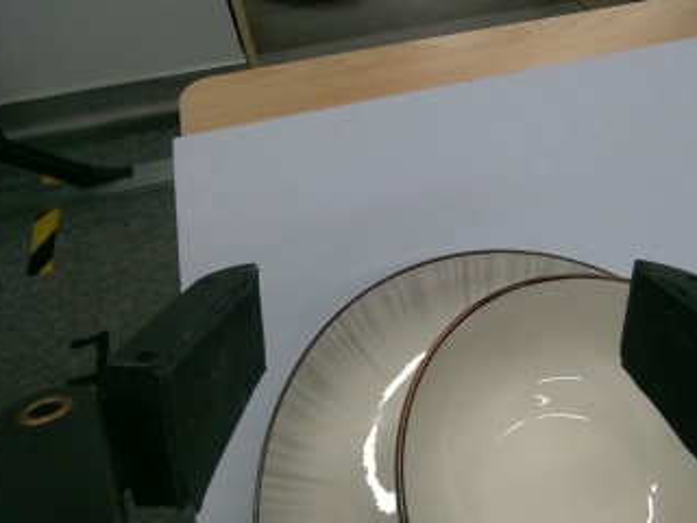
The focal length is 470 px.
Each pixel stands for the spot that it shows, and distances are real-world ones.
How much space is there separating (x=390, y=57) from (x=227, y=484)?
1.063ft

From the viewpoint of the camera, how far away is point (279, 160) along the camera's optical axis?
0.948 ft

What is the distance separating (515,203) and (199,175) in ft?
0.60

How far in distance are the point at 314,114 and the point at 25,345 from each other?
92.5 cm

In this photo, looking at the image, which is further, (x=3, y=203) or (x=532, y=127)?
(x=3, y=203)

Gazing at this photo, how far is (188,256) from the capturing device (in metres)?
0.25

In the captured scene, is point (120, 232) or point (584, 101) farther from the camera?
point (120, 232)

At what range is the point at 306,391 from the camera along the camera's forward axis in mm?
178

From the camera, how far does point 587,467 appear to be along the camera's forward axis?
0.558 feet

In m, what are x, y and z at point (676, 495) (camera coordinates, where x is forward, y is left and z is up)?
(0.155, -0.116, -0.083)

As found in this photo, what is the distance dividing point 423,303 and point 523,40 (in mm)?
296

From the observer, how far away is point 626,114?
0.956 feet

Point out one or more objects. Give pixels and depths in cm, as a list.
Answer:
- ribbed white plate [353,402]: 18.7 cm

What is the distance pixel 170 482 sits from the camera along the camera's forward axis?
0.225 feet

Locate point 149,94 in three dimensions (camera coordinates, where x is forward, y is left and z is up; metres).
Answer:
(1.379, 0.554, 0.467)

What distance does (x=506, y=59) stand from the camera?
367mm

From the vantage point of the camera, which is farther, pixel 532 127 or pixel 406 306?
pixel 532 127

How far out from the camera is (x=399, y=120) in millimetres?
303
